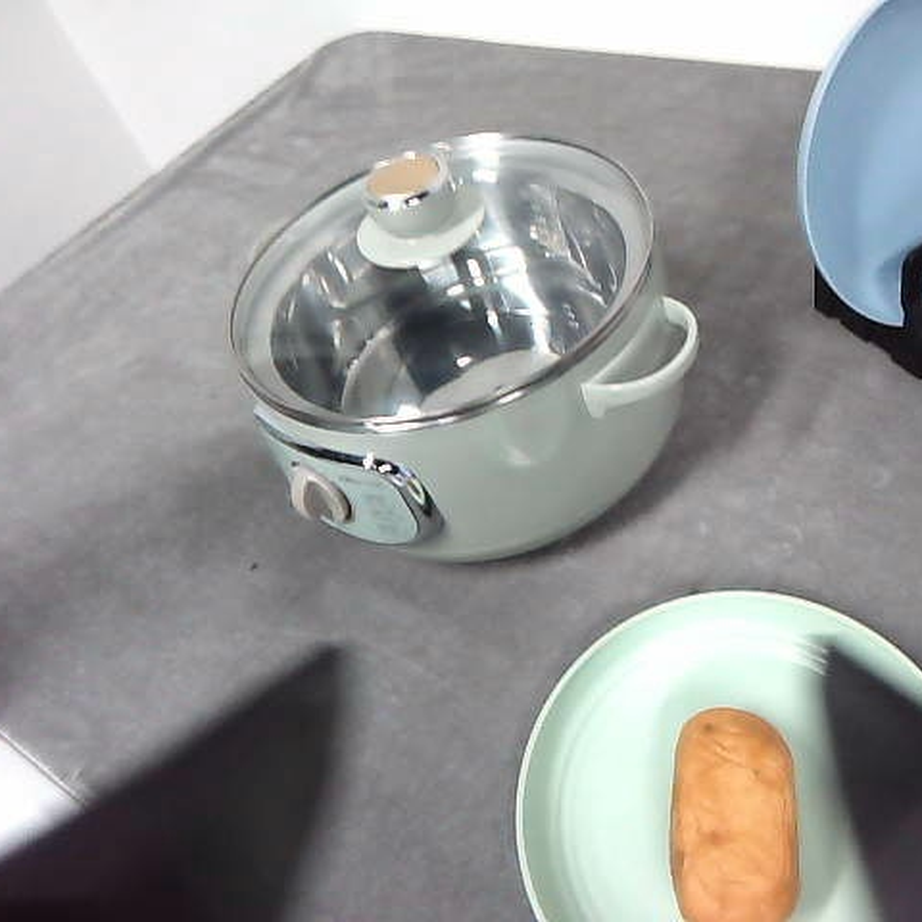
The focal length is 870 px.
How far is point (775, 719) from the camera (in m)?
0.417
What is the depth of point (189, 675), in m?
0.507
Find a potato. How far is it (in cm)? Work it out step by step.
Location: (734, 782)
Edge pixels: (673, 814), (796, 814)
Span in pixels = 796 − 673 = 123 px
True span ≈ 4.9 cm
Distance = focal length × true span ÷ span in pixels = 870 × 4.9 ÷ 123 = 34.7 cm
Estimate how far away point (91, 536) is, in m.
0.596
